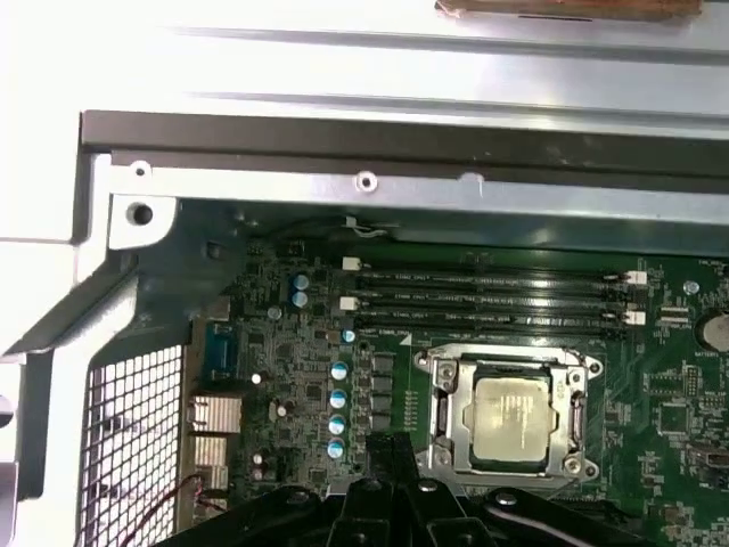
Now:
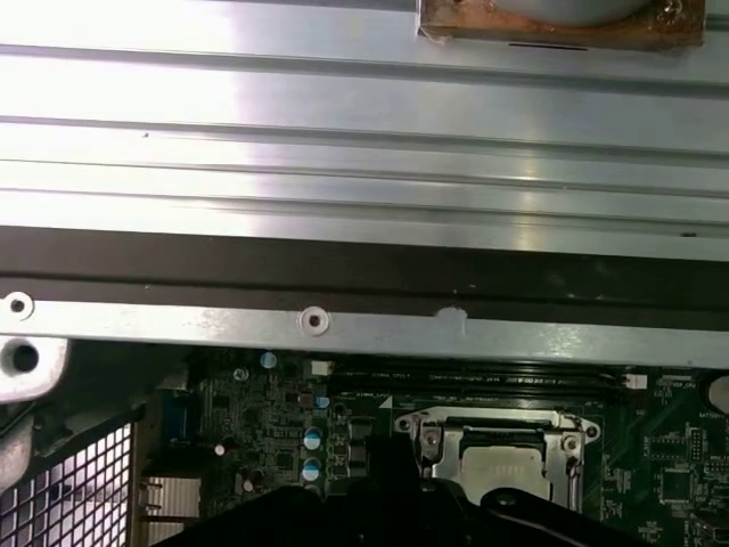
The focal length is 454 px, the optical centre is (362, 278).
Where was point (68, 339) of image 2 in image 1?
[176, 198]
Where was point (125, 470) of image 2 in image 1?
[177, 386]
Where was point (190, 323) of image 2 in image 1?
[271, 184]
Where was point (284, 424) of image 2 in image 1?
[313, 359]
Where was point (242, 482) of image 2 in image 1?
[276, 409]
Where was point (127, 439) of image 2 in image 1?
[178, 358]
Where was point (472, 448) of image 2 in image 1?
[484, 379]
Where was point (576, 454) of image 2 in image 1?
[581, 387]
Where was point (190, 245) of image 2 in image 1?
[271, 124]
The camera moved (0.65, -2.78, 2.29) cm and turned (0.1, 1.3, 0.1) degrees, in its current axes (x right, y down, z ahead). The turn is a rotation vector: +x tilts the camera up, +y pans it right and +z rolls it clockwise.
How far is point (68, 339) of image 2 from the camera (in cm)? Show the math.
In image 1: (176, 198)
Lens distortion: small
Corrected for the turn = (176, 198) rotated by (-0.1, -1.3, -0.1) degrees = (164, 198)
Disparity in y = 198 − 339 = -141 px
Pixels from centre = 198 − 278 = -80 px
Depth = (focal length × move down − pixels from centre × move ahead) ÷ disparity = (454 × (-2.78) − (-80) × 2.29) ÷ (-141) = (-1262.12 − (-183.2)) ÷ (-141) = -1078.92 ÷ (-141) = 7.7 cm
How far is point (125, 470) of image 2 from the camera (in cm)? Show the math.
In image 1: (177, 386)
Lens distortion: small
Corrected for the turn = (177, 386) rotated by (-0.1, -1.3, -0.1) degrees = (165, 388)
Disparity in y = 388 − 470 = -82 px
Pixels from centre = 388 − 278 = 110 px
Depth = (focal length × move down − pixels from centre × move ahead) ÷ disparity = (454 × (-2.78) − 110 × 2.29) ÷ (-82) = (-1262.12 − 251.9) ÷ (-82) = -1514.02 ÷ (-82) = 18.5 cm
